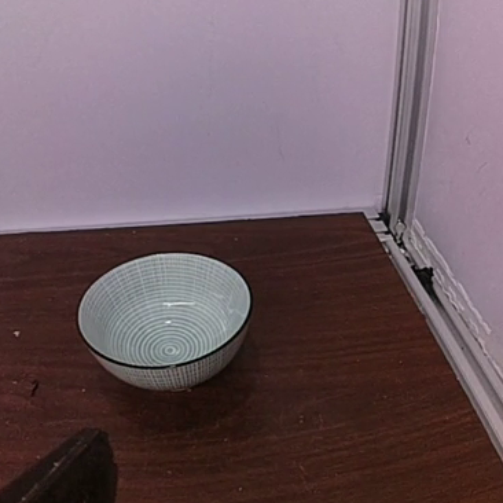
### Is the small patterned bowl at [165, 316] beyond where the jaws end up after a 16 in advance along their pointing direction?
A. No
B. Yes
A

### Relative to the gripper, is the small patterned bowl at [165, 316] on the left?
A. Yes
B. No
A

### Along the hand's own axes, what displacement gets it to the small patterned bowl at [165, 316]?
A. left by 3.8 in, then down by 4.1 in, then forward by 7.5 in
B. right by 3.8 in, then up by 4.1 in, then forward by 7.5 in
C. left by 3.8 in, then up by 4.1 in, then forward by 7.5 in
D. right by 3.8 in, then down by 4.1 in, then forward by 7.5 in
A

